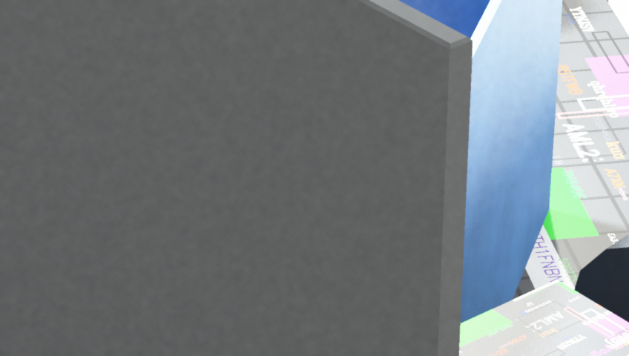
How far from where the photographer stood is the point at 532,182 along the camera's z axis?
1482 mm

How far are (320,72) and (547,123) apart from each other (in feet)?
2.600

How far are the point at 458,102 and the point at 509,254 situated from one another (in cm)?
76.1

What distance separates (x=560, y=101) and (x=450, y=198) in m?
0.987

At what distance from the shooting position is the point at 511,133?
138.6 centimetres

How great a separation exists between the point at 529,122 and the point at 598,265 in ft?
0.649

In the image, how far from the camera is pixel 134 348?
2.799 ft

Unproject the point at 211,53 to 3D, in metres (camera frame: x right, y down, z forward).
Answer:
(-0.030, -0.036, 0.762)

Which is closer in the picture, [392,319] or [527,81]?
[392,319]

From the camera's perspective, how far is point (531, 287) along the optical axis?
4.864ft

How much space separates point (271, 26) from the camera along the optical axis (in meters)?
0.734

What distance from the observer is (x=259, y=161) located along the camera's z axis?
29.93 inches

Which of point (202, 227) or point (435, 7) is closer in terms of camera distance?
point (202, 227)

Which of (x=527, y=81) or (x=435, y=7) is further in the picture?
(x=435, y=7)

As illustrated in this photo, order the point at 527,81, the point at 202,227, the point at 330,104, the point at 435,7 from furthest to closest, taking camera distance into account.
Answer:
the point at 435,7, the point at 527,81, the point at 202,227, the point at 330,104

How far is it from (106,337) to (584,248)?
2.269 feet

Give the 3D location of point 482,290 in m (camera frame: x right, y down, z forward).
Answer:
(0.087, 0.058, 1.370)

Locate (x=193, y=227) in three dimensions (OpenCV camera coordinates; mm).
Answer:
(-37, 15, 800)

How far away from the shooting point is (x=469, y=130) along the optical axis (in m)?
1.267

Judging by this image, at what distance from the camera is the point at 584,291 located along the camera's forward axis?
1.271m

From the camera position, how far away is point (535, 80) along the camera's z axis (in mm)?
1437

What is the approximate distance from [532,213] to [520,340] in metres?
0.353

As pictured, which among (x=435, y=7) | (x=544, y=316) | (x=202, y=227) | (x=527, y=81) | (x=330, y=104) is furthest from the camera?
(x=435, y=7)
